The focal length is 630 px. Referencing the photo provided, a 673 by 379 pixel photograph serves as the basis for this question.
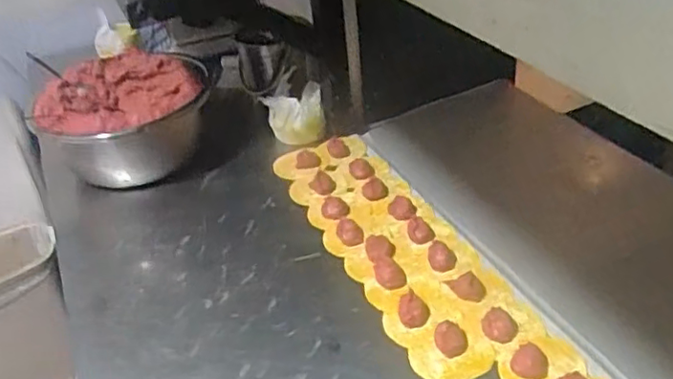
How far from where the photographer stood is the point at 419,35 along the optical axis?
94.8cm

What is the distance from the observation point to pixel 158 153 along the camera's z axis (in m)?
0.945

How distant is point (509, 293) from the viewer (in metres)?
0.716

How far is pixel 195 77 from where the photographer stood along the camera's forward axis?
947mm

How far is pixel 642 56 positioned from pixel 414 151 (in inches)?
22.69

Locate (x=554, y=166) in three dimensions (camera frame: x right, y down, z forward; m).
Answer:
(0.397, -0.043, 1.152)

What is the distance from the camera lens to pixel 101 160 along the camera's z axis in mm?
878

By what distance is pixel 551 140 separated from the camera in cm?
115.6

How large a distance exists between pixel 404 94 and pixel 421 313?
0.475 m

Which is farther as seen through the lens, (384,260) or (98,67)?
(98,67)

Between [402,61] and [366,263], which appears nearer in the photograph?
[366,263]

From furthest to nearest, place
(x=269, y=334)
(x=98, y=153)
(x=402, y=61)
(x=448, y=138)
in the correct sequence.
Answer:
(x=448, y=138) → (x=402, y=61) → (x=98, y=153) → (x=269, y=334)

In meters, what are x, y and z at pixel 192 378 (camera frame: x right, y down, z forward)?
(-0.157, 0.206, 0.679)

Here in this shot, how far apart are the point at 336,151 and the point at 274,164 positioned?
9.6cm

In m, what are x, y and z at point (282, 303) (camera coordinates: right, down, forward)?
(-0.064, 0.136, 0.746)

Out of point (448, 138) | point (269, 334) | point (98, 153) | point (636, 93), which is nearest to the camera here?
point (636, 93)

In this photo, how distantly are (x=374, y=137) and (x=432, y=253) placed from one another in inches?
12.58

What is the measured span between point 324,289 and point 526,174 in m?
0.570

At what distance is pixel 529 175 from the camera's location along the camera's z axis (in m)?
1.168

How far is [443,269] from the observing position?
76.5 cm

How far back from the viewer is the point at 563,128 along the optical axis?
1144 millimetres

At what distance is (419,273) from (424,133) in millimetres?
446

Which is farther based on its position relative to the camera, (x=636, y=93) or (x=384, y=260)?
(x=384, y=260)
